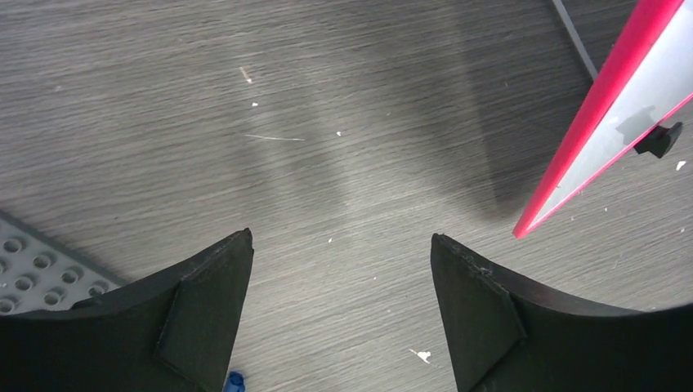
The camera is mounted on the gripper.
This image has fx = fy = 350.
Next: the spot at pixel [97, 174] or the spot at pixel [266, 286], which is closer to the camera?
the spot at pixel [97, 174]
Estimate the camera's range to the spot at pixel [387, 111].
roughly 237 mm
Depth to the spot at pixel [155, 60], please.
roughly 201 mm
The spot at pixel [67, 122] — depth?
roughly 196 mm
What's the 3D distance the spot at pixel [266, 286] to the spot at pixel [155, 60]?
roughly 155 mm
depth from camera for the spot at pixel [357, 362]
roughly 270 mm
